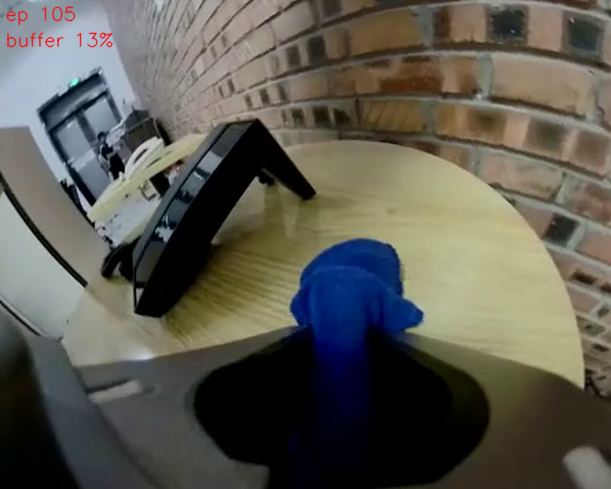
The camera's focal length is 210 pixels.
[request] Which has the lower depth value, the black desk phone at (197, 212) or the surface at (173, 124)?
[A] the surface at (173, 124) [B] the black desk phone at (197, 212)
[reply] B
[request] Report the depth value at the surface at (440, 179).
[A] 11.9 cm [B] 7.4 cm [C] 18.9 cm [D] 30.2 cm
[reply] C
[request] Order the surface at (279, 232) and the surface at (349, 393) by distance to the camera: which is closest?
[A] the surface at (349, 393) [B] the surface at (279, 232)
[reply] A
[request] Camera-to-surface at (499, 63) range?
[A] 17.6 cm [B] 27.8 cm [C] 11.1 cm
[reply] C
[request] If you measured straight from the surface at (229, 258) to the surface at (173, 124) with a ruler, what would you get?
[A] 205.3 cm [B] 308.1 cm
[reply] A
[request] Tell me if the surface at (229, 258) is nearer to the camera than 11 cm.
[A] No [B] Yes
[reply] A
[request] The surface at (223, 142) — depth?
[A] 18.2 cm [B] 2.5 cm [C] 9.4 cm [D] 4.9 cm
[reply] A
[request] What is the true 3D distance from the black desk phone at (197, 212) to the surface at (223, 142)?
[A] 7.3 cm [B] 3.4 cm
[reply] A
